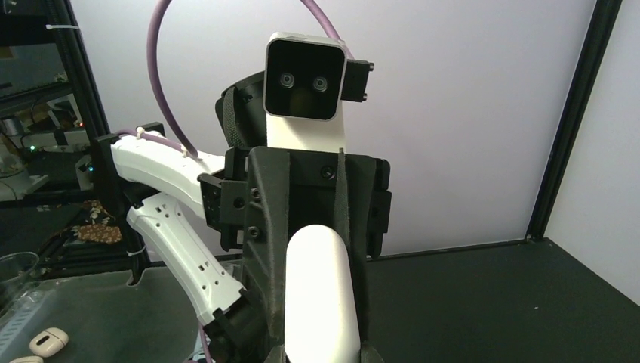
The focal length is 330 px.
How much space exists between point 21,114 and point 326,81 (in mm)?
865

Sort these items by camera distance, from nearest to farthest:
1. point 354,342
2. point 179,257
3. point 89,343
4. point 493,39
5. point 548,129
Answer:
point 354,342 < point 179,257 < point 89,343 < point 493,39 < point 548,129

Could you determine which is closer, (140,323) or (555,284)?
(140,323)

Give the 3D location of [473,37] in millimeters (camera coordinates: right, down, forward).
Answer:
(312, -287, 643)

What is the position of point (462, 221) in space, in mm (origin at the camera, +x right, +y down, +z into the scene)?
(380, 103, 849)

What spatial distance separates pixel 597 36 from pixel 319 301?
85.7 centimetres

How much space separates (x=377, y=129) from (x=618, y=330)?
57.0 cm

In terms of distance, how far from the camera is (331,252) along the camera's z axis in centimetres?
12.0

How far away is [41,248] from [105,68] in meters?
0.559

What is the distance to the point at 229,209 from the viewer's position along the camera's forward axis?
0.190 meters

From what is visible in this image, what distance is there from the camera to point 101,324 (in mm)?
615

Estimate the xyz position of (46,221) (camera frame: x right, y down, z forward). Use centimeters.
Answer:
(-80.9, 11.6, 96.8)

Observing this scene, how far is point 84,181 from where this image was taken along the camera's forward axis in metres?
1.060

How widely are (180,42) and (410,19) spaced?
428 mm

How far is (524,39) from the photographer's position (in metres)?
0.660

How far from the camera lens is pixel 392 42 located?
0.628 m

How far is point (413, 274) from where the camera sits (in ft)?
2.381

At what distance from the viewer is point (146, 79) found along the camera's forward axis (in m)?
0.607

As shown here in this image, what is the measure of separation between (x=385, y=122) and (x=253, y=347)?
0.492m

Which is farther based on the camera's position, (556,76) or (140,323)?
(556,76)

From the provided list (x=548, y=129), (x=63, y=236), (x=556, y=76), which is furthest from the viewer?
(x=63, y=236)

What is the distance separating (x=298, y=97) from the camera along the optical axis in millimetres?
172

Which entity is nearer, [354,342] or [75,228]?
[354,342]
